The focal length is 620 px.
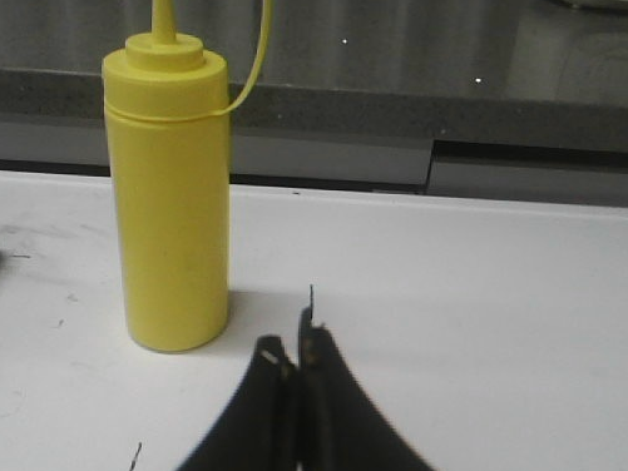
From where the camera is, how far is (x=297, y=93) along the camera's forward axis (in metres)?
0.501

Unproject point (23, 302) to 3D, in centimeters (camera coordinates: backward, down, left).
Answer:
(-38.9, 4.3, 18.5)

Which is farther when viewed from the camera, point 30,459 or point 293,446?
point 30,459

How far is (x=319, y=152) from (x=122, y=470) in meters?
0.325

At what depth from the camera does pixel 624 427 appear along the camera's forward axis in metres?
0.339

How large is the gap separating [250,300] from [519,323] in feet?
0.576

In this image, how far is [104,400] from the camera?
1.072ft

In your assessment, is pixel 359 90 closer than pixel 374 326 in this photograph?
No

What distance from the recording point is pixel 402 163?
0.548 m

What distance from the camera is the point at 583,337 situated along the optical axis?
15.89 inches

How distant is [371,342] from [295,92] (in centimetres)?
22.4

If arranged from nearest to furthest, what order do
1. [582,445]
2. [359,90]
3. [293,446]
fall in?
[293,446] → [582,445] → [359,90]

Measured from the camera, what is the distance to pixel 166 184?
30.0 centimetres

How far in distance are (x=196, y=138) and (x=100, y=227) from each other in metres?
0.214

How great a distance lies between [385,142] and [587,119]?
16.0 cm

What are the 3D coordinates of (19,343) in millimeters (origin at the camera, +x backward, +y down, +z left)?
(-357, 63, 172)

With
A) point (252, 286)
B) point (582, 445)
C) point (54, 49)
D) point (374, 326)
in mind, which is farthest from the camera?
point (54, 49)

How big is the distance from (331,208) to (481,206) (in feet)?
0.434

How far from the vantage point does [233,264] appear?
17.54 inches

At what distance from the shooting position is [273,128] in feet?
1.708

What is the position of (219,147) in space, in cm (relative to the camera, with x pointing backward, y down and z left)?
(-30.9, -4.5, 4.8)

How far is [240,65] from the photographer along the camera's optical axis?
1.770ft

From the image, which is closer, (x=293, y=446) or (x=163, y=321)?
(x=293, y=446)
